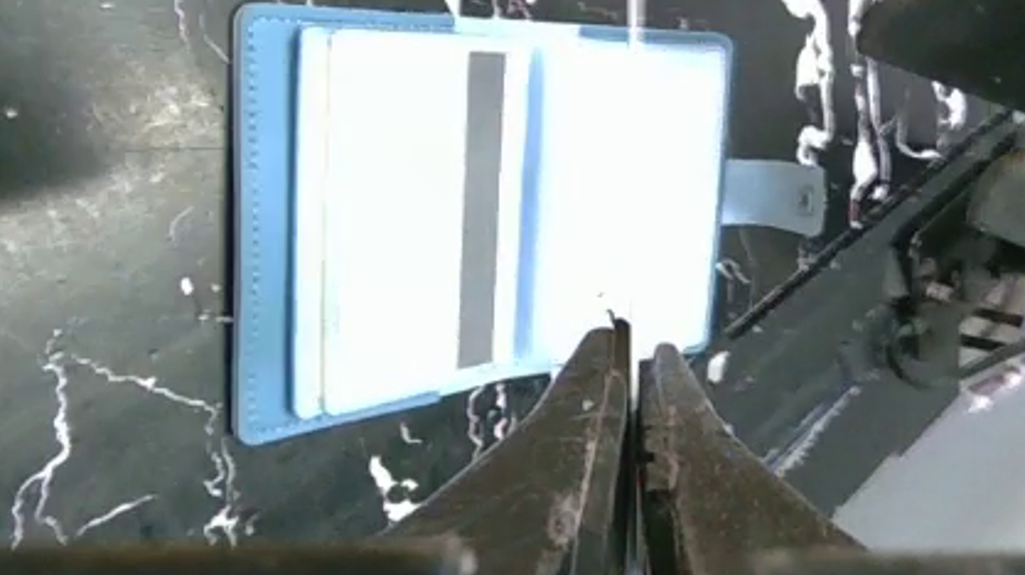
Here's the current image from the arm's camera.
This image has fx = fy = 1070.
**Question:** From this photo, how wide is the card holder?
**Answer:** approximately 10.0 centimetres

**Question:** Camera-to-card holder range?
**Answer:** approximately 28.1 centimetres

